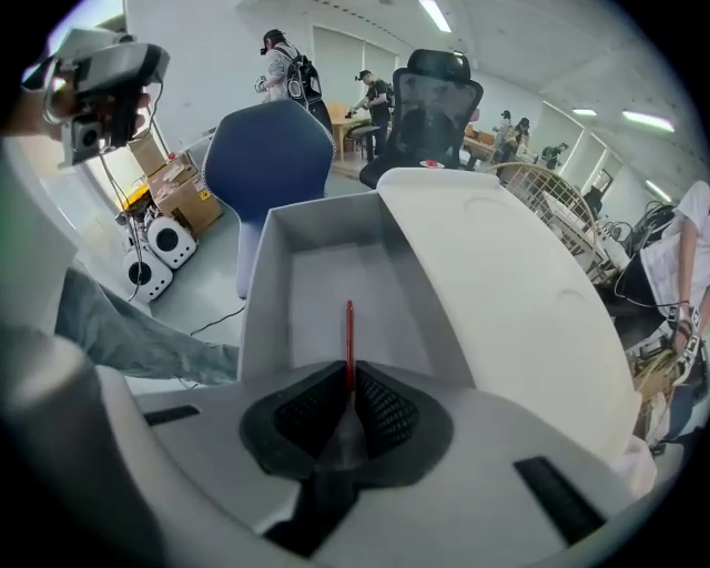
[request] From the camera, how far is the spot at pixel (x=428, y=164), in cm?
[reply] 86.8cm.
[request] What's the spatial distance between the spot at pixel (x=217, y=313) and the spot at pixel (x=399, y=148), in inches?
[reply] 62.0in.
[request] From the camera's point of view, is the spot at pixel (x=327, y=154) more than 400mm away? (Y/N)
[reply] Y.
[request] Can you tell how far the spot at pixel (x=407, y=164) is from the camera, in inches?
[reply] 34.1in.
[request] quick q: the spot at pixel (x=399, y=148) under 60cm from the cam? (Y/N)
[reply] N.
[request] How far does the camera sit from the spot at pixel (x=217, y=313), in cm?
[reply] 85.3cm.
